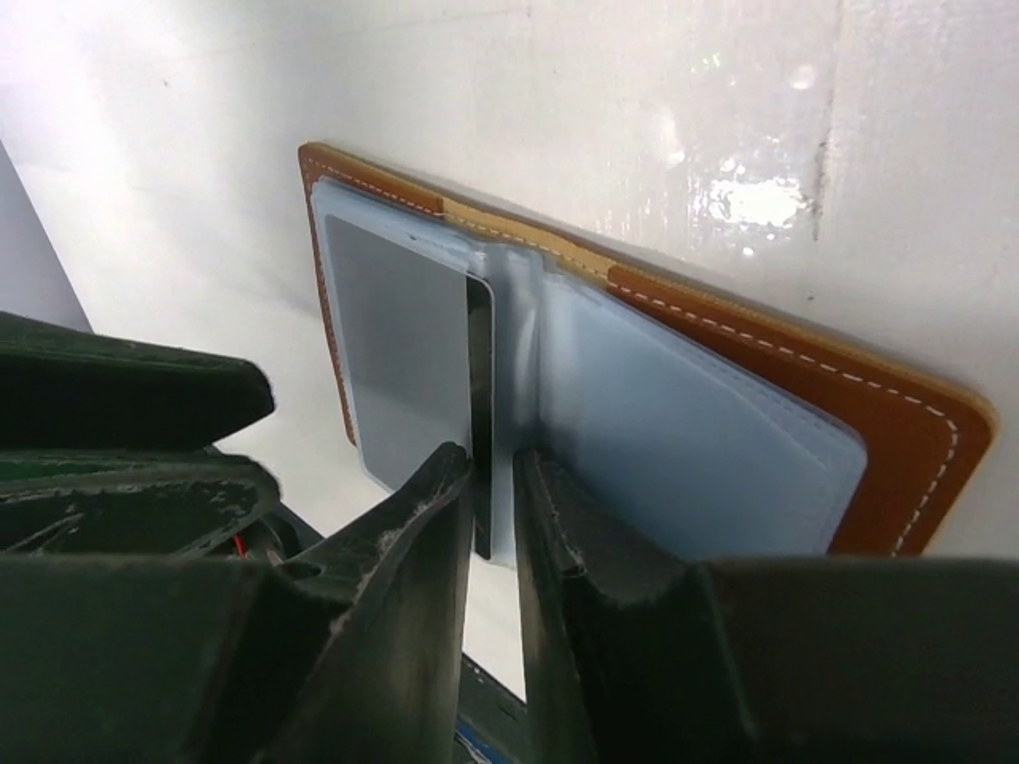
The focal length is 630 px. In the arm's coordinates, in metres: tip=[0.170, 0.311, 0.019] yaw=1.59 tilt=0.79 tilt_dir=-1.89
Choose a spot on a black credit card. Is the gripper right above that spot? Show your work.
Black credit card: pixel (481, 358)
Going straight down, the gripper lands at: (494, 455)
Gap right in the picture ≈ -0.004 m
Gap up in the picture ≈ 0.026 m
Picture right, in the arm's axes = (cos(yaw), sin(yaw)) = (cos(1.59), sin(1.59)) = (-0.019, 1.000)
Picture up, in the arm's axes = (-sin(yaw), cos(yaw)) = (-1.000, -0.019)
Move = gap right * picture right + gap up * picture up = -0.004 * (-0.019, 1.000) + 0.026 * (-1.000, -0.019) = (-0.026, -0.004) m
New position = tip + move = (0.170, 0.311) + (-0.026, -0.004) = (0.144, 0.307) m
Distance to move = sqrt((-0.026)^2 + (-0.004)^2) = 0.026 m
Lined up (within 0.02 m)? 0.026 >= 0.02, so no
